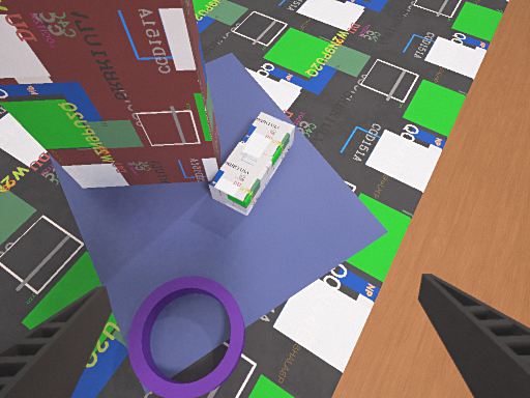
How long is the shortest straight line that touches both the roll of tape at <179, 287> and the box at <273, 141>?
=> 3 inches
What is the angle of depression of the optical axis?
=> 62°
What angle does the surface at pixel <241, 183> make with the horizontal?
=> 0°
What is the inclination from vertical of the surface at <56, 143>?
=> 0°
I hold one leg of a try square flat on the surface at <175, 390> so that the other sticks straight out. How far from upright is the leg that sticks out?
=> 0°
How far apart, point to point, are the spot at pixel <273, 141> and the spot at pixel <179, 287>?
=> 7 inches
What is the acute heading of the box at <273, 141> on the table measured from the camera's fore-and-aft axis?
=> 28°
